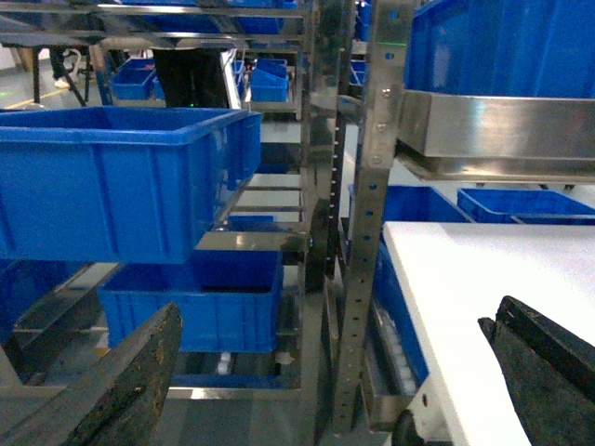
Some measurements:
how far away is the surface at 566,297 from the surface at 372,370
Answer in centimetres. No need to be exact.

Roughly 47 centimetres.

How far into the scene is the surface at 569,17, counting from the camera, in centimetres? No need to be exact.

Somewhere near 42 centimetres.

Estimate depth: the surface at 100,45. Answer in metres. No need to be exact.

Around 1.13 metres.

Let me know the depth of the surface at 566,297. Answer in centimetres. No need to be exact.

Depth: 42 centimetres.

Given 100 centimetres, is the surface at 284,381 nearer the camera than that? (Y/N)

Y

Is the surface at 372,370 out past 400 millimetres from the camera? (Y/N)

Y

